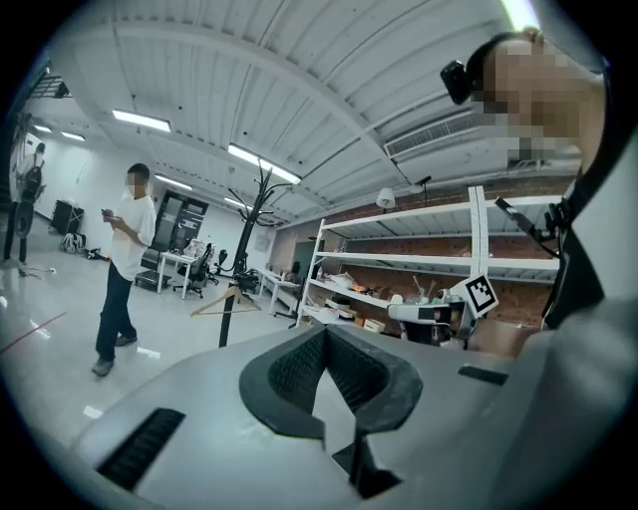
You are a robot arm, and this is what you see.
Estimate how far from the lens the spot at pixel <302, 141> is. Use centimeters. I'd estimate 190.9 centimeters.
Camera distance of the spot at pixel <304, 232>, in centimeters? Maybe 427.5 centimeters.
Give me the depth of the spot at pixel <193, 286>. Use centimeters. It's 278.3 centimeters away.
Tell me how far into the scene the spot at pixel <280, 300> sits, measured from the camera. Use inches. The camera is 171.1 inches from the spot at pixel <280, 300>.
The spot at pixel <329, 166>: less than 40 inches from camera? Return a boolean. false
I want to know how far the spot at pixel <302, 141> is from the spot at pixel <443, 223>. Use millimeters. Somewhere around 2102 millimeters.
